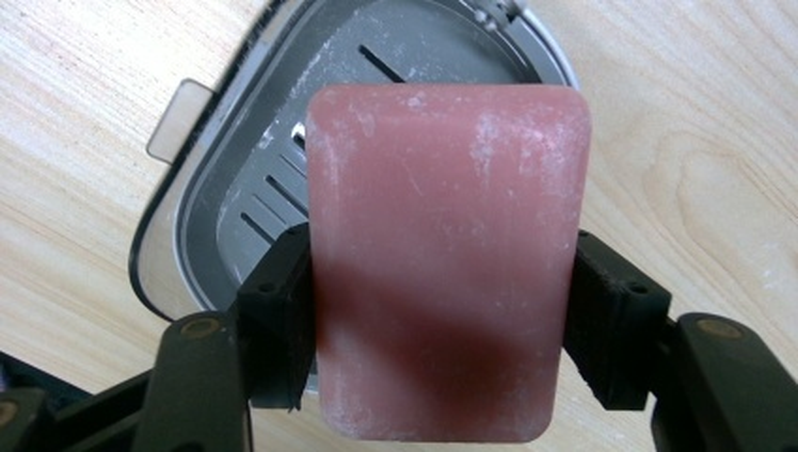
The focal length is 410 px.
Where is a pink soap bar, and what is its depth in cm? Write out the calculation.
Pixel: (446, 164)
Endpoints: (313, 263), (571, 263)
Size in the image = 571 - 313 = 258 px
Actual size ≈ 4.8 cm
Depth = focal length × actual size / size in the image = 410 × 4.8 / 258 = 7.6 cm
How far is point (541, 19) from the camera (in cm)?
13.4
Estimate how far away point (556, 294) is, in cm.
7.6
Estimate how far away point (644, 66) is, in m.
0.140
